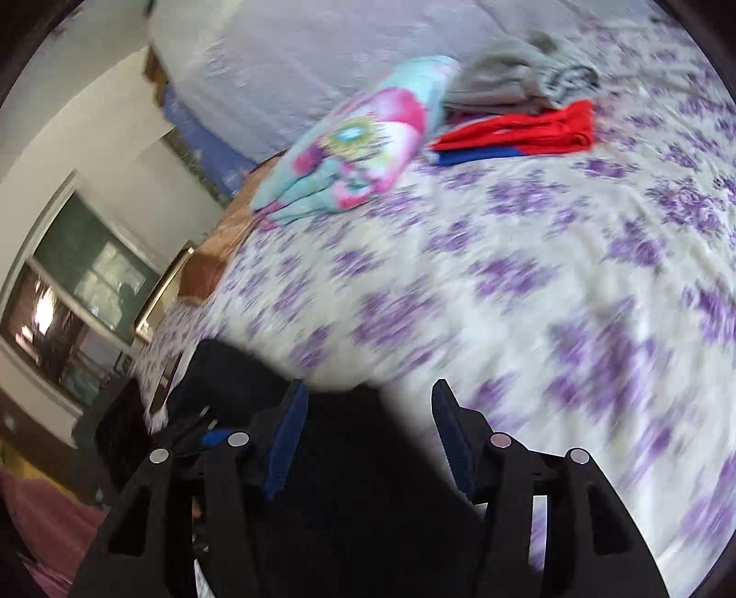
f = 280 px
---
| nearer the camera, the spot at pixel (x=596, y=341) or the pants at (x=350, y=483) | The spot at pixel (x=596, y=341). |
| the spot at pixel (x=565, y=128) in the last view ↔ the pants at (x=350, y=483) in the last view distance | 16.6 in. |
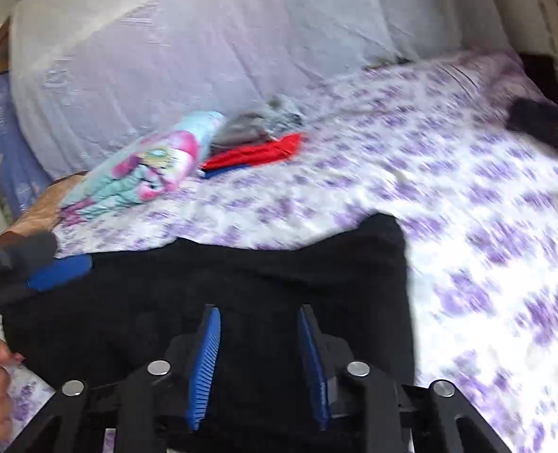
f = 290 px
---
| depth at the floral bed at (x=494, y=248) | 8.0 in. |
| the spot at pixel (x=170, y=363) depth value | 3.0 in. |
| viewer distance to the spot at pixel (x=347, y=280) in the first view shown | 12.5 in. |
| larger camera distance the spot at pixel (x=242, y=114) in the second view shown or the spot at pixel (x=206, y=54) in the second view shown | The spot at pixel (x=206, y=54) in the second view shown. |
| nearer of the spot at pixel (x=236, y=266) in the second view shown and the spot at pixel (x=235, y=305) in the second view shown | The spot at pixel (x=235, y=305) in the second view shown. |
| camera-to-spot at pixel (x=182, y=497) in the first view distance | 2.2 in. |
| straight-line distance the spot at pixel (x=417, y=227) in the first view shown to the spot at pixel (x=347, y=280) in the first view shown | 4.0 in. |
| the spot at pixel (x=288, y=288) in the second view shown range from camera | 9.2 in. |
